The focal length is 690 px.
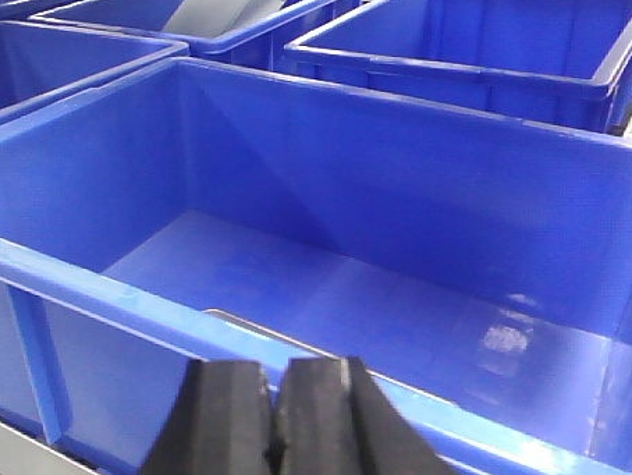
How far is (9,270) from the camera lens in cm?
35.3

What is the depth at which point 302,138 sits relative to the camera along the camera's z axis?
2.140 feet

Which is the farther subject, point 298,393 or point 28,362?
point 28,362

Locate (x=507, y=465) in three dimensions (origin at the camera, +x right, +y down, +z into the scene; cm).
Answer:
(6.9, 8.3, 26.0)

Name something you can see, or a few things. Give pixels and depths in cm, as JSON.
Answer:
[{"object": "blue box", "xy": [139, 368], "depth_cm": 37.5}]

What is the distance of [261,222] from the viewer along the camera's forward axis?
0.711 m

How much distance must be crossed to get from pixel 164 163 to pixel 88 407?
33.0cm

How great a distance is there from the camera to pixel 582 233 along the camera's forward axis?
0.561 metres

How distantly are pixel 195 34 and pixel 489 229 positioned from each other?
0.507 metres

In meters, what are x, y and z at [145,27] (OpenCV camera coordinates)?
(-0.276, -0.342, 1.092)

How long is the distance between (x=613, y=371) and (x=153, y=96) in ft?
1.511

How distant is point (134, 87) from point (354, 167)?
21.8 cm

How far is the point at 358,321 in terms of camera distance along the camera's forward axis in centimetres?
59.7

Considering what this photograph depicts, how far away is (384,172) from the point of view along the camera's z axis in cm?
62.2

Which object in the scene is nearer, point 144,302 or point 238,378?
point 238,378

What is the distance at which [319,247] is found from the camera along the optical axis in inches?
26.91

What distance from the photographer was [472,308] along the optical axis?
0.617 metres

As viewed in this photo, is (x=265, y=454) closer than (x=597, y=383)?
Yes
